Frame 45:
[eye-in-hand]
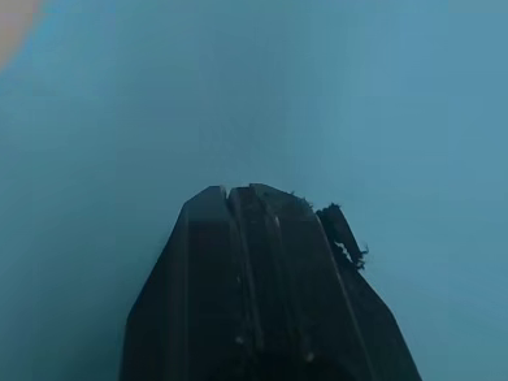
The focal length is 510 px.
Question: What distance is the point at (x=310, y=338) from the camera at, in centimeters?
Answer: 5.8

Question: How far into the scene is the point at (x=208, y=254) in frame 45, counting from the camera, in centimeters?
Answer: 6.6

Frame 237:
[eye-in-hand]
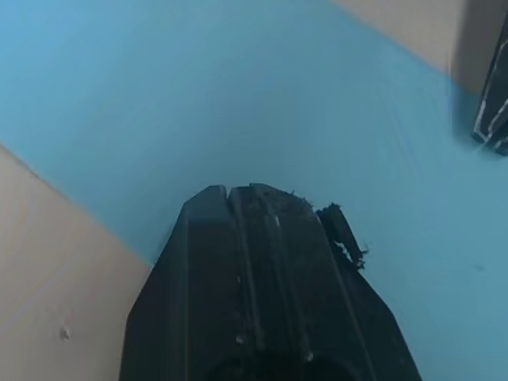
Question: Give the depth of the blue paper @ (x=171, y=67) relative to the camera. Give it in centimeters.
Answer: 10.9

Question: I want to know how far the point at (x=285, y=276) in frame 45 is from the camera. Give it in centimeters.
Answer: 6.4

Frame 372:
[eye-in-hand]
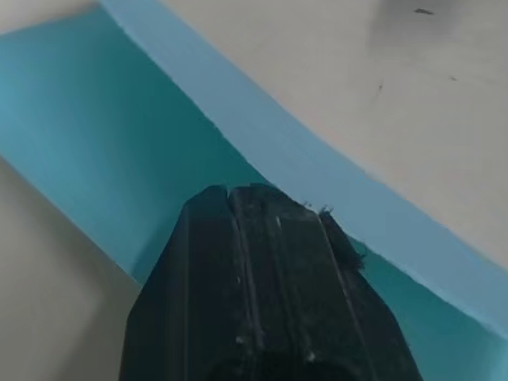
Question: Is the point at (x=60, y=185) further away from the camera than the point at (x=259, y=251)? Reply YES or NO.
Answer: YES

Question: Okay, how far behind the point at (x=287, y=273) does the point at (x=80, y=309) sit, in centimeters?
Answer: 3.5

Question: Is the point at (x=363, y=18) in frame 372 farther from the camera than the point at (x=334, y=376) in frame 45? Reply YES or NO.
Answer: YES

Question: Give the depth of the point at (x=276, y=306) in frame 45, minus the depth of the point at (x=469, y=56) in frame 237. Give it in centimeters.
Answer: -5.7

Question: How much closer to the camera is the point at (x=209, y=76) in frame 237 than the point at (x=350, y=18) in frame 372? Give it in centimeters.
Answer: 5.8

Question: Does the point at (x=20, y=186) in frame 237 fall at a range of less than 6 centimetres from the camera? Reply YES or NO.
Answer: NO

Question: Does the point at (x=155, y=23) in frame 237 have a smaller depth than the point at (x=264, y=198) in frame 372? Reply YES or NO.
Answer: NO

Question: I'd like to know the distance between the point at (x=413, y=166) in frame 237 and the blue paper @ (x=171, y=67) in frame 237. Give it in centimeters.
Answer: 5.4

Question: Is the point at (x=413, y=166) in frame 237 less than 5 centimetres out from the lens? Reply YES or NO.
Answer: NO

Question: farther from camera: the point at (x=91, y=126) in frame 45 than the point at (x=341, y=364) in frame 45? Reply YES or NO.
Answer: YES

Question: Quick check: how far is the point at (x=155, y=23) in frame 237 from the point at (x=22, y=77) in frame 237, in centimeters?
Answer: 3.1

